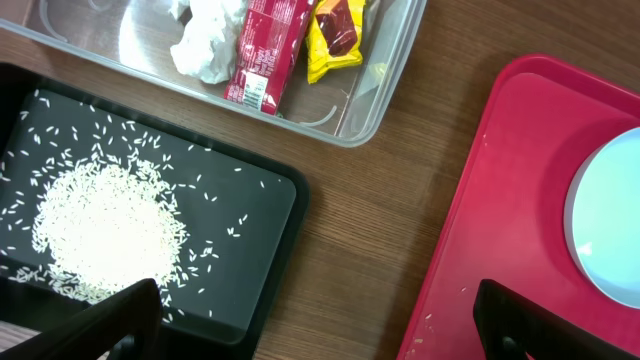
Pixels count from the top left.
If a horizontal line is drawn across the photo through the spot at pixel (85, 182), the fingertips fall below it.
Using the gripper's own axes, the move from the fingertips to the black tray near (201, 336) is 4 inches to the left, 7 inches down and 5 inches forward.
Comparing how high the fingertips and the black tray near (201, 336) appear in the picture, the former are higher.
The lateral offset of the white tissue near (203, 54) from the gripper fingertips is 3 inches to the left.
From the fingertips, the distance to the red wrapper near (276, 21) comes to 9 inches.
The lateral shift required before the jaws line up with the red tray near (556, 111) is 9 inches to the right.
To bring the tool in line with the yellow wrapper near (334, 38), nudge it right.
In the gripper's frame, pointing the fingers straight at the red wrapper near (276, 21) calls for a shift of 1 inch to the left and 3 inches up.
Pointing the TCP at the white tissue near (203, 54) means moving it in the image up.
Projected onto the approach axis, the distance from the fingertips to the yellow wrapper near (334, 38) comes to 9 inches.
